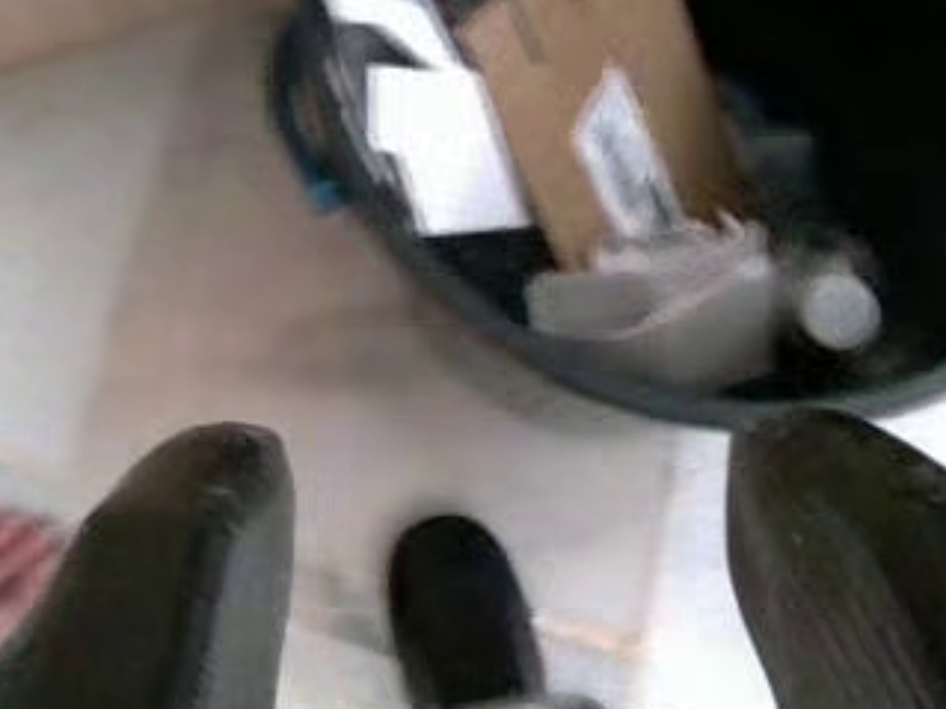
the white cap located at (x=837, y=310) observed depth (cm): 50.4
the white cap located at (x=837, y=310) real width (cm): 3.8
